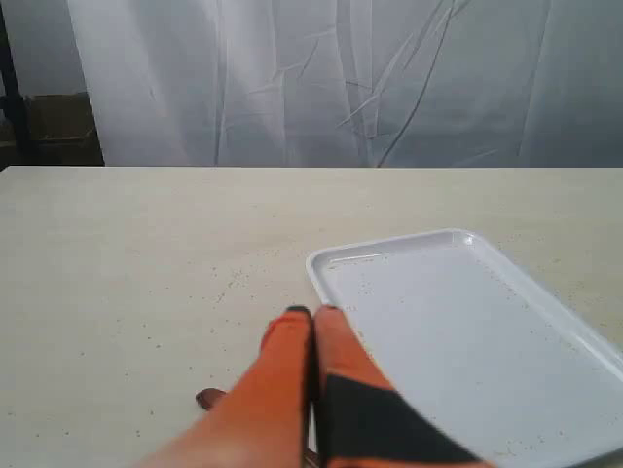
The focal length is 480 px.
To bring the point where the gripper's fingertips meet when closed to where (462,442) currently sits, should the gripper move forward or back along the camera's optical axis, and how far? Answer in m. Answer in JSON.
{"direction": "forward", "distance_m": 0.185}

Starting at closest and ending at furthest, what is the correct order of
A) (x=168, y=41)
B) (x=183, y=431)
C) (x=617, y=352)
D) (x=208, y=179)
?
1. (x=183, y=431)
2. (x=617, y=352)
3. (x=208, y=179)
4. (x=168, y=41)

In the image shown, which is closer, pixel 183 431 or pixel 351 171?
pixel 183 431

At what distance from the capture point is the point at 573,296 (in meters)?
0.430

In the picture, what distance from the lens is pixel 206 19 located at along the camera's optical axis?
0.728 meters

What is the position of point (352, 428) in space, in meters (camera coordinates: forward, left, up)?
(0.068, -0.006, -0.031)

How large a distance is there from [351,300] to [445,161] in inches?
18.84

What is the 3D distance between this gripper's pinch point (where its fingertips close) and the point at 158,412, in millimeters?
253

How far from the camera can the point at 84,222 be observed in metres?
0.555

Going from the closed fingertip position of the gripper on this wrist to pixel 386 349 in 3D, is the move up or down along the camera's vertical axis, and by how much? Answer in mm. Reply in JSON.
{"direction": "down", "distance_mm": 75}

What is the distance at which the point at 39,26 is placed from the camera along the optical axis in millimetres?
803

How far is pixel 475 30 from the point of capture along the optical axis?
0.725 m

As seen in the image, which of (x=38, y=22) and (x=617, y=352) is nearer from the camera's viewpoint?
(x=617, y=352)

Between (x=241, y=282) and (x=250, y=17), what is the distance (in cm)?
45.2

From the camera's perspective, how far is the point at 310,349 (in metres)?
0.096

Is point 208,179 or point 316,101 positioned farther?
point 316,101

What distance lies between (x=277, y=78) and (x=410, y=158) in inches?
10.38

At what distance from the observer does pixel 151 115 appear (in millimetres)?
794

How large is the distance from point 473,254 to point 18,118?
0.726 meters

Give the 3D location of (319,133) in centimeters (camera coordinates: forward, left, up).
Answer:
(81.5, -1.6, 13.5)

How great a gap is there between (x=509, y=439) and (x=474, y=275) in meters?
0.178

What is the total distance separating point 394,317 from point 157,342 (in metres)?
0.196

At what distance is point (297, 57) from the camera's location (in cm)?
75.4

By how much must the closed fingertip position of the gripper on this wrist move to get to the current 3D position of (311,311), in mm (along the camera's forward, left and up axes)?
(270, 1, -48)

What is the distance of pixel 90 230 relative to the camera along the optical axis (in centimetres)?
54.0

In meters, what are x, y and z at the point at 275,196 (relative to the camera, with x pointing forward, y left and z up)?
(0.615, 0.044, 0.021)

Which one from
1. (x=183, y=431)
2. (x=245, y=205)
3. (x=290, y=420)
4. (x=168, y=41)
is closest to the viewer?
(x=290, y=420)
